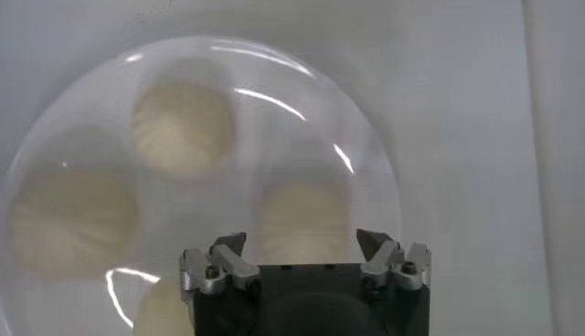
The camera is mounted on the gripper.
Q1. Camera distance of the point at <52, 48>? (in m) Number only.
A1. 0.263

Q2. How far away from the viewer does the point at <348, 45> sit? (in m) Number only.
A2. 0.294

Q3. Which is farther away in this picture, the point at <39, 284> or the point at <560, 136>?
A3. point at <560, 136>

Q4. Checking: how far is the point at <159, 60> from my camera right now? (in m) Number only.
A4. 0.255

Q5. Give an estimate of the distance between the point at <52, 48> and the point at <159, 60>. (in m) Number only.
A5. 0.099

